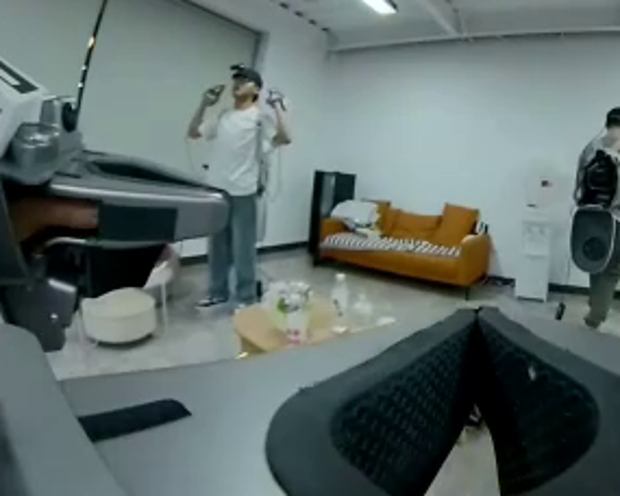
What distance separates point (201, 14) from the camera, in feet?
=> 10.1
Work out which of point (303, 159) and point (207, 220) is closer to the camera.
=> point (207, 220)
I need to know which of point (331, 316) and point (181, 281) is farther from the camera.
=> point (181, 281)
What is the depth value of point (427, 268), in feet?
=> 9.4
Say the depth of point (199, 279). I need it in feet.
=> 10.8
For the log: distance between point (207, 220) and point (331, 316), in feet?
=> 4.3
